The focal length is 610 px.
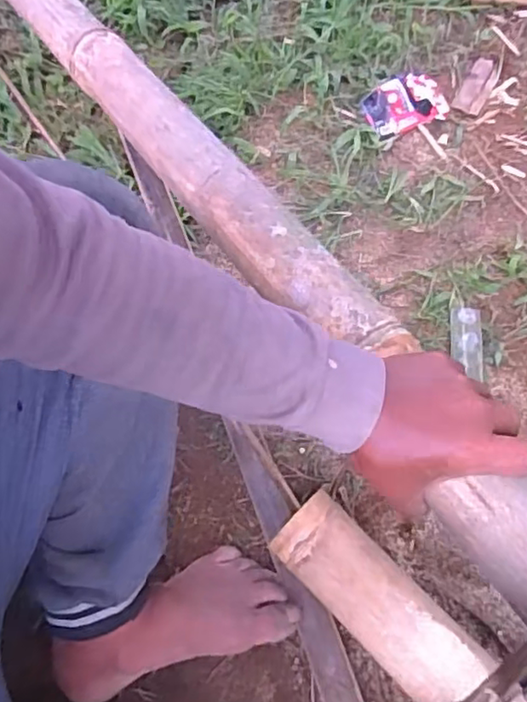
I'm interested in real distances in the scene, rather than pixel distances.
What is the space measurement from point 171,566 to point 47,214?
0.437 meters

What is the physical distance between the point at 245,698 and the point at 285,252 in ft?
1.352

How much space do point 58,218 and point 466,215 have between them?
63.1cm

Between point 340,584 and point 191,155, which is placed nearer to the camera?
point 340,584

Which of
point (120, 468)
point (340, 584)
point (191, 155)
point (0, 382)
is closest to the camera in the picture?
point (0, 382)

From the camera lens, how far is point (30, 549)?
454mm

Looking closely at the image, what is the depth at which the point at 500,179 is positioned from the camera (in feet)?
2.718

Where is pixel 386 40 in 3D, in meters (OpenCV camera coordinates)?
(0.193, -0.488, 0.929)

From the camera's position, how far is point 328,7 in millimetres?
994

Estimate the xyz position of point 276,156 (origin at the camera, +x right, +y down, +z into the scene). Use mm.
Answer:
(19, -284, 870)

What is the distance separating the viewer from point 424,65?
0.932 metres

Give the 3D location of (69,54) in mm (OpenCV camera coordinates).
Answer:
(-235, -360, 722)

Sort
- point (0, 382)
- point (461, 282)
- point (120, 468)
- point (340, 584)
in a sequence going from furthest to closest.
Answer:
point (461, 282), point (340, 584), point (120, 468), point (0, 382)

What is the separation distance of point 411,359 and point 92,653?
369mm

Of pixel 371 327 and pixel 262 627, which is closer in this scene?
pixel 371 327

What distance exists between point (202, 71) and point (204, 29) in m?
0.117

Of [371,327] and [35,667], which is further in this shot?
[35,667]

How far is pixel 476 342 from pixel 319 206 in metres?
0.272

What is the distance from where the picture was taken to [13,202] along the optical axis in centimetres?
27.7

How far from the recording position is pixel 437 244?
781 millimetres

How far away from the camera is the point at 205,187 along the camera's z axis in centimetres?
56.2

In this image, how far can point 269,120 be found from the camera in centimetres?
91.8

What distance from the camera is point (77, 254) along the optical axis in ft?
1.011
